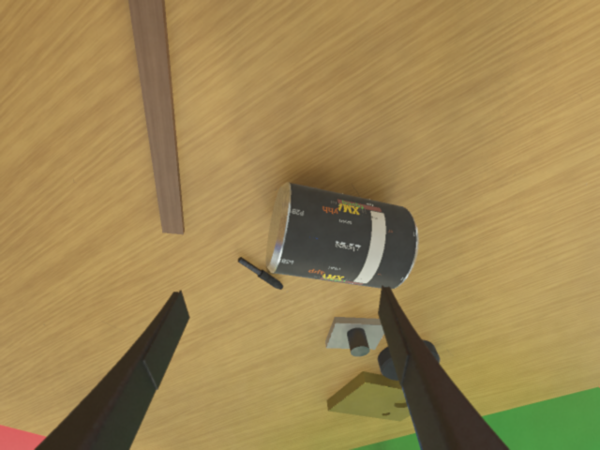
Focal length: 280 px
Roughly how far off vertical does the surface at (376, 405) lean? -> 90 deg
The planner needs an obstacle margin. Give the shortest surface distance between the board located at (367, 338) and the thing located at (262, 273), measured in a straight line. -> 9.5 cm
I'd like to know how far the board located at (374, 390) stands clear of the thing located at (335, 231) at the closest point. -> 27.4 cm
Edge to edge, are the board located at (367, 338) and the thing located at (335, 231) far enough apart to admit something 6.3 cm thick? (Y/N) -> Y
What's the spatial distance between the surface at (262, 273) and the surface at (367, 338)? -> 18.9 cm
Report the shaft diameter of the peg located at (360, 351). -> 2.5 cm
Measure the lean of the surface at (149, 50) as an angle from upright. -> 90 deg
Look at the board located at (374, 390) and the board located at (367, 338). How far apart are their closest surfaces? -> 8.4 cm
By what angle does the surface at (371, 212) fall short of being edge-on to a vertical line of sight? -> 13 deg
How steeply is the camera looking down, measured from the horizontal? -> 53 deg
